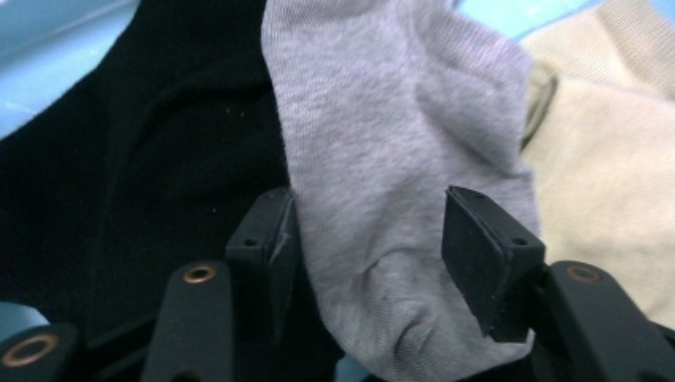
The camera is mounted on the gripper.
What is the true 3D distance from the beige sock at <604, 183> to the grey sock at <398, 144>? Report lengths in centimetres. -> Roughly 7.4 centimetres.
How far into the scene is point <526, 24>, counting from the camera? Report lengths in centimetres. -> Point <526, 24> sits about 12.9 centimetres away.
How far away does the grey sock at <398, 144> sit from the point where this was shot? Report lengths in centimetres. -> Its depth is about 10.8 centimetres.
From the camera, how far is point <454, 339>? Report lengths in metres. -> Approximately 0.095 metres.
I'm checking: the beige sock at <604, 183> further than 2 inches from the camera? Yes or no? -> yes
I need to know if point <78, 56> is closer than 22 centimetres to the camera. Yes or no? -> yes
